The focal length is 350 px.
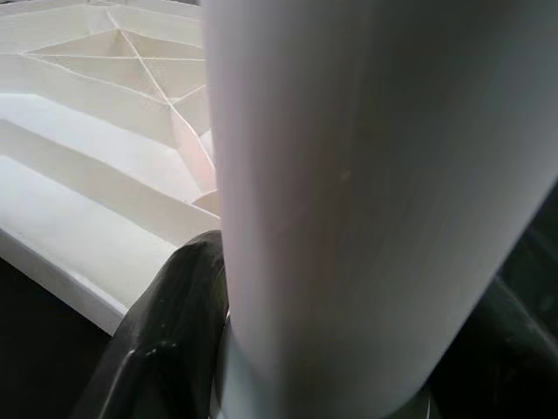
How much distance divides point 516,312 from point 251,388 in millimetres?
47

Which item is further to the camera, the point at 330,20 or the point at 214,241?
the point at 214,241

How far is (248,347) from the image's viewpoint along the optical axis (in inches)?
2.40

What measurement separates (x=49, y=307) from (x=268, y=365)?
0.426 ft

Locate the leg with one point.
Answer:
(366,200)

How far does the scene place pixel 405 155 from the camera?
0.144 feet

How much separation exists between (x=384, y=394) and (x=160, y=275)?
0.145ft

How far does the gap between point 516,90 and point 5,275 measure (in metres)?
0.19

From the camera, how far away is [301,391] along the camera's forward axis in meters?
0.06

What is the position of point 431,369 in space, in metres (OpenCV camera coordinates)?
(0.025, 0.028, 0.059)

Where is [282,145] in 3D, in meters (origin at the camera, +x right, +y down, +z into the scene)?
(0.000, -0.008, 0.048)

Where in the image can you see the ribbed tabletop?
(96, 147)

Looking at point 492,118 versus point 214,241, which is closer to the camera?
point 492,118

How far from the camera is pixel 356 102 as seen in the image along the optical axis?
4.3 cm

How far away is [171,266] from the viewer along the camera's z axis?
0.07 m

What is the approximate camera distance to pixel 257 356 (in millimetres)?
60

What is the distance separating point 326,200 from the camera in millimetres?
49

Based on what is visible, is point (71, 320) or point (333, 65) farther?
point (71, 320)

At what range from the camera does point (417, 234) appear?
0.162 feet
